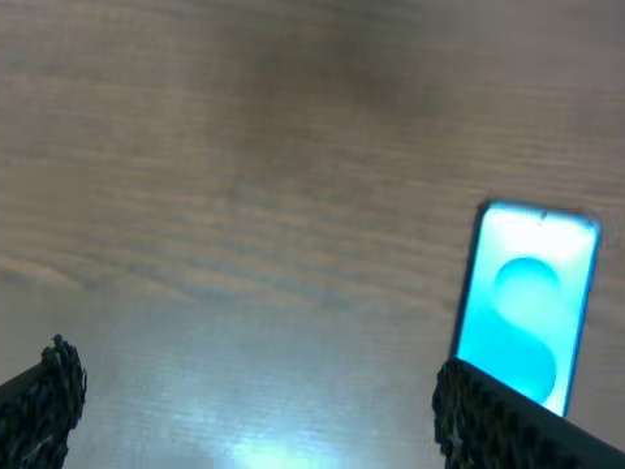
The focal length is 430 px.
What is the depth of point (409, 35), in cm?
28.1
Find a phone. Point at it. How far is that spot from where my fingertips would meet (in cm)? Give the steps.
Where the fingertips would meet: at (253, 384), depth ≈ 9.5 cm
Phone: at (529, 280), depth ≈ 26.9 cm
Ahead = object depth − fingertip depth = 26.9 − 9.5 = 17.4 cm
Right of the fingertips ≈ 17.5 cm
Down from the fingertips ≈ -0.4 cm
Distance = √(ahead² + right² + down²) = √(17.4² + 17.5² + (-0.4)²) = 24.7 cm
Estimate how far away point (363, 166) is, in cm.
28.0
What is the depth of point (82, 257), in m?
0.285
